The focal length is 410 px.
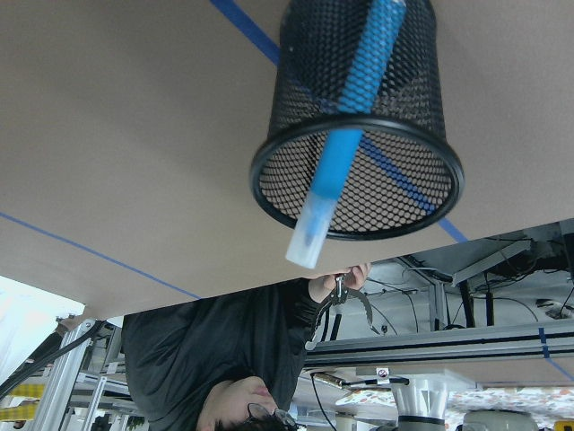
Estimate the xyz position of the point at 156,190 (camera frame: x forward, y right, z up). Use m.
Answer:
(0.395, -0.125, 0.022)

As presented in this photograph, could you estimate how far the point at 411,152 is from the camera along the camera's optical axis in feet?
0.606

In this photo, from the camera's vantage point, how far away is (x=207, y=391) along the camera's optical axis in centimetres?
91.6

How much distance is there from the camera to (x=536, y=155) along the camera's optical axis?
29.1 cm

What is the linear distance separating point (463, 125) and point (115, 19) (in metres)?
0.224

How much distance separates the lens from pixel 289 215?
0.653 feet

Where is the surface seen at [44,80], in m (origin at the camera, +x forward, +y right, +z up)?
(0.283, -0.167, 0.092)

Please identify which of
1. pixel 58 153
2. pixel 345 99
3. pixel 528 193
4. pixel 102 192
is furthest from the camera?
pixel 102 192

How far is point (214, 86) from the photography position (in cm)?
26.9

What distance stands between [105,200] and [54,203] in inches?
2.63

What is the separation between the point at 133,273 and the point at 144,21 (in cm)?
46.6

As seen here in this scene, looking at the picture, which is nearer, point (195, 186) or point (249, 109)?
point (249, 109)

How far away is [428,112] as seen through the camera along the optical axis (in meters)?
0.157

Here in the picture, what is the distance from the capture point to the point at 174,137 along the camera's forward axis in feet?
1.050

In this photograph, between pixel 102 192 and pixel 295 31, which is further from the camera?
pixel 102 192

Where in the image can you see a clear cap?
(310, 232)

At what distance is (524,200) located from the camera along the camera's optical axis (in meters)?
0.341

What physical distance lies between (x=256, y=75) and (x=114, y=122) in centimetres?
12.7
